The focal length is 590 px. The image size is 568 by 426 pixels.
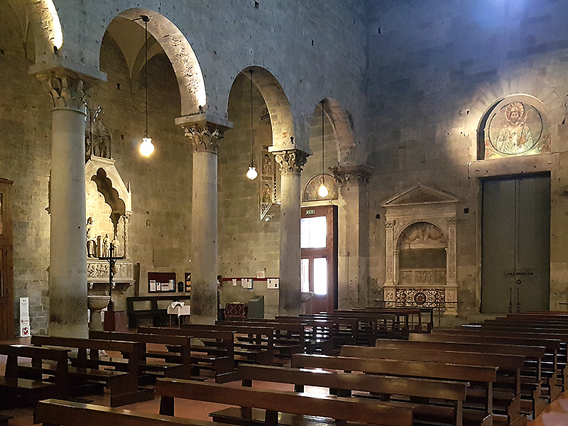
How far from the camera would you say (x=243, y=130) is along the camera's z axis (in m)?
19.5

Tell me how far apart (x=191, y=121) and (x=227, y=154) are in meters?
8.51

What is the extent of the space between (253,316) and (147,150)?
8.15m

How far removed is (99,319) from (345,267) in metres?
8.32

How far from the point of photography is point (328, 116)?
16.5m

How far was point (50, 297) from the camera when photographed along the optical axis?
843 centimetres

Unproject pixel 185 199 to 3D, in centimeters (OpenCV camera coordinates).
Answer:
(-313, -42, 1889)

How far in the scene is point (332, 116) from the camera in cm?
1655

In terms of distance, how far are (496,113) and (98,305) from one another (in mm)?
10984

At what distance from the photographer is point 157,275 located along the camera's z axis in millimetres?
17547

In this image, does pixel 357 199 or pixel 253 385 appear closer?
pixel 253 385

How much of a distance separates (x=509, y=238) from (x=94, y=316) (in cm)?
1024

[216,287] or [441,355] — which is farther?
[216,287]

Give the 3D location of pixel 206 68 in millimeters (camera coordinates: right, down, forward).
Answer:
(-1460, -2738, 11234)

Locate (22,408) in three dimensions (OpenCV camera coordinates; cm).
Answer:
(-267, 199, 604)

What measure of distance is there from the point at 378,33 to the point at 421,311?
8.49 m

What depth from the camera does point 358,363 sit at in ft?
16.3

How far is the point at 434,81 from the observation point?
16.2 m

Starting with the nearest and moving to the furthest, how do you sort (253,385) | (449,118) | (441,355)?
1. (441,355)
2. (253,385)
3. (449,118)

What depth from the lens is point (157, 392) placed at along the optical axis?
4020 millimetres

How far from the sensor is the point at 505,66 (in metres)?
15.1

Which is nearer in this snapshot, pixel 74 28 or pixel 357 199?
pixel 74 28

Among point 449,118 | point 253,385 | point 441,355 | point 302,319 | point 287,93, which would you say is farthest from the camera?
point 449,118
